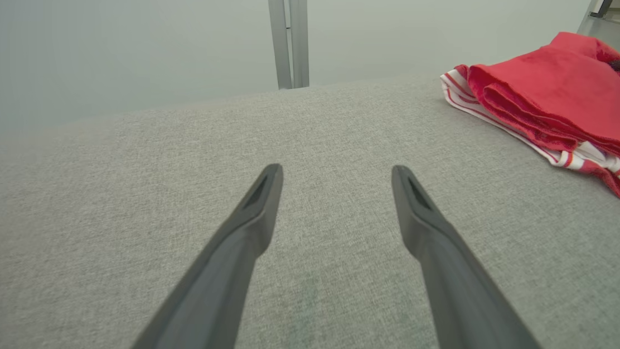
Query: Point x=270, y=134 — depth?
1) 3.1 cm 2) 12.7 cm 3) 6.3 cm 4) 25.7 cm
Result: 4
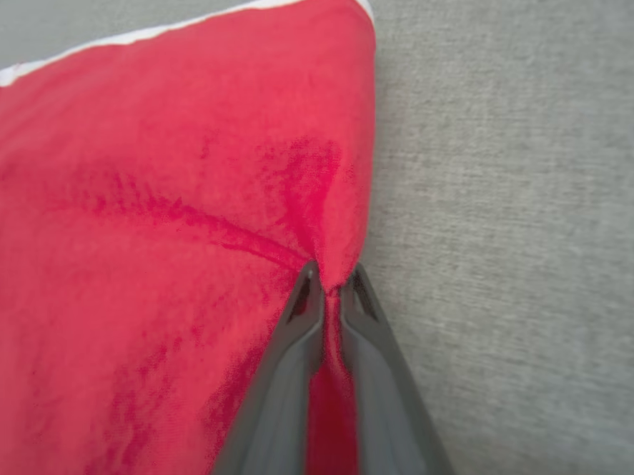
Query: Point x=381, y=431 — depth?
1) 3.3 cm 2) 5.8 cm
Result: 2
